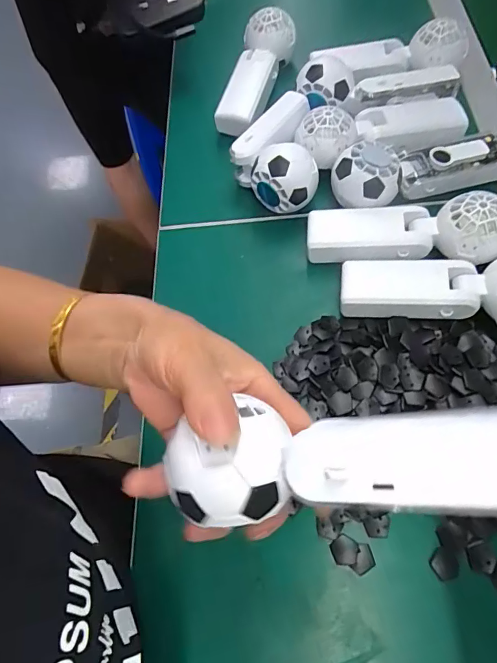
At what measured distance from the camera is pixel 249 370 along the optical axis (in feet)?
0.747

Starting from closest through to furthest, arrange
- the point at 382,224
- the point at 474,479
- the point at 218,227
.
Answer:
the point at 474,479 < the point at 382,224 < the point at 218,227

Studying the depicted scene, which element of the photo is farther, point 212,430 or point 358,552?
point 358,552

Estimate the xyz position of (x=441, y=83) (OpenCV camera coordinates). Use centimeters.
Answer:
(20.0, -25.7, 41.8)

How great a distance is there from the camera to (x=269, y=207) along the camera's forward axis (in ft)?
1.344

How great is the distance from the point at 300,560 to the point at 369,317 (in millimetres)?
195

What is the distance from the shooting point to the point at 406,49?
460 millimetres

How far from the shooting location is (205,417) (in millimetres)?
180

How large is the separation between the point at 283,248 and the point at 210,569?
11.10 inches

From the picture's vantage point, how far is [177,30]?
46.6 cm

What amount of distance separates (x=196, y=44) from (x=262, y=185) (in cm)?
23.9

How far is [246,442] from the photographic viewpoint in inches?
7.29

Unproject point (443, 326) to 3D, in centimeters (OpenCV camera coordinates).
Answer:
(16.3, -0.5, 34.2)

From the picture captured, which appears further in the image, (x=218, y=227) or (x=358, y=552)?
(x=218, y=227)

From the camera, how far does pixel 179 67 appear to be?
0.527m

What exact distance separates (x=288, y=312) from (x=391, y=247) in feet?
0.356

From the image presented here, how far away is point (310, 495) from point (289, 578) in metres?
0.161

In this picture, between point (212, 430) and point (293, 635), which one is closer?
point (212, 430)

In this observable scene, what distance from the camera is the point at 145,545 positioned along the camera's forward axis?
290 mm

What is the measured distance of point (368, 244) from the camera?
14.19 inches

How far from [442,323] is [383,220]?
0.103m

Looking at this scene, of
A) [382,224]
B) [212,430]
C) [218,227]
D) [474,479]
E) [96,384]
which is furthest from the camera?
[218,227]

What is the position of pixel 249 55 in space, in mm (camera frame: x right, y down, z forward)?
(2, -319, 474)
